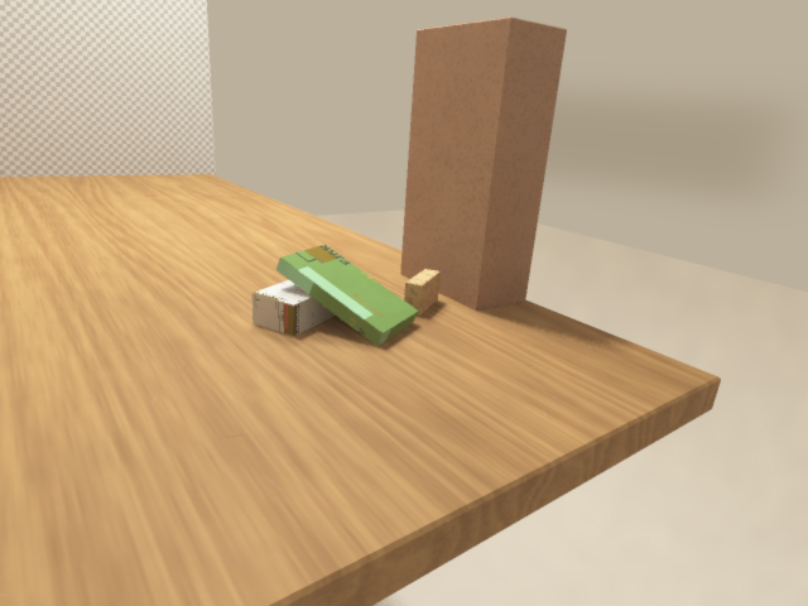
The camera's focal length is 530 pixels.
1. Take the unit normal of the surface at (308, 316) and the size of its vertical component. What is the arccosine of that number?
90 degrees
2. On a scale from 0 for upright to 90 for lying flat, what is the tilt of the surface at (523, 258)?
0 degrees
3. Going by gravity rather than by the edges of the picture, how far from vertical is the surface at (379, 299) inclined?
67 degrees
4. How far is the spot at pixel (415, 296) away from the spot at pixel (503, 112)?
17 cm
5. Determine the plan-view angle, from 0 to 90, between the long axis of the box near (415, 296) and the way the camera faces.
21 degrees
